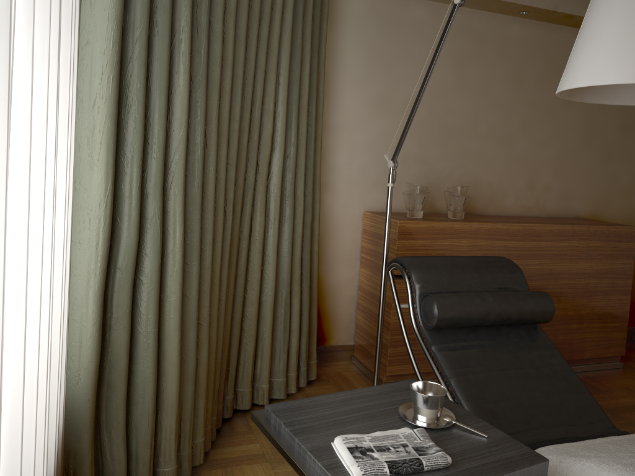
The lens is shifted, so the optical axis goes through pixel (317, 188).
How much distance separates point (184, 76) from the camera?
1778 mm

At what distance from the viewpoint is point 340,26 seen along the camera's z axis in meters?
3.08

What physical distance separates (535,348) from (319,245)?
1.16m

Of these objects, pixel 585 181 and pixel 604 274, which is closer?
pixel 604 274

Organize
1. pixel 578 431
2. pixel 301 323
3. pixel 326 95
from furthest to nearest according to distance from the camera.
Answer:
1. pixel 326 95
2. pixel 301 323
3. pixel 578 431

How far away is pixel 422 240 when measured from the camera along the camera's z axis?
9.37ft

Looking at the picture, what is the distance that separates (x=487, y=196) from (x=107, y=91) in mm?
2614

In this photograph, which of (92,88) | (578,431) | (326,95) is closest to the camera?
(92,88)

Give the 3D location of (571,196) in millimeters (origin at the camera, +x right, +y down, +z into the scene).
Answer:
(1740, 55, 3753)

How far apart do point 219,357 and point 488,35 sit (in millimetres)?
2514

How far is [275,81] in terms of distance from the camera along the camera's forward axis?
2.41 metres

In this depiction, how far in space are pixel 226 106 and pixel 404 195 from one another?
1.28 m

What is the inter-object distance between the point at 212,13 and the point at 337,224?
1.56 meters

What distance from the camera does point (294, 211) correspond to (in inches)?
105

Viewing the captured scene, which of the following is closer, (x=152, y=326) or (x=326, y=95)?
(x=152, y=326)

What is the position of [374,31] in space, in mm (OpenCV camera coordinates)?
(326, -906, 3151)

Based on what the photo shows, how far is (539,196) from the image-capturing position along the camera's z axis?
12.0 ft

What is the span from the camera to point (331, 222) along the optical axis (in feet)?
10.3

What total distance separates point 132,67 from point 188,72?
0.22 metres

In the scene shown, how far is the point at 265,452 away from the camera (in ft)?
7.19

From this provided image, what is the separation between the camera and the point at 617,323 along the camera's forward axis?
3.38m

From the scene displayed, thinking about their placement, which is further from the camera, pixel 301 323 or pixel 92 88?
pixel 301 323

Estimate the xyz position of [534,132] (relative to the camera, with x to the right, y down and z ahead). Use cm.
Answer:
(142, -37, 360)
